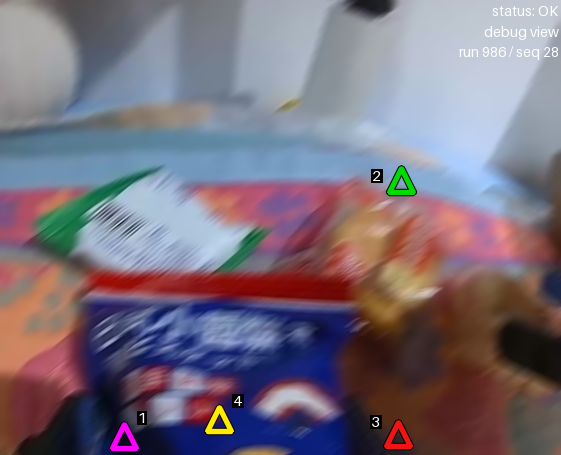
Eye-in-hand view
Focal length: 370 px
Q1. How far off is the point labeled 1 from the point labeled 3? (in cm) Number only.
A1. 10.4

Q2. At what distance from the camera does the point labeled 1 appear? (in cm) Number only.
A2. 7.8

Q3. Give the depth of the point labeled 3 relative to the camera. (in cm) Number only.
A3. 12.5

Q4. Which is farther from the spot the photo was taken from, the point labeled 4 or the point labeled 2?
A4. point labeled 2

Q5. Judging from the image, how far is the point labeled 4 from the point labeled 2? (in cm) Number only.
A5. 18.6

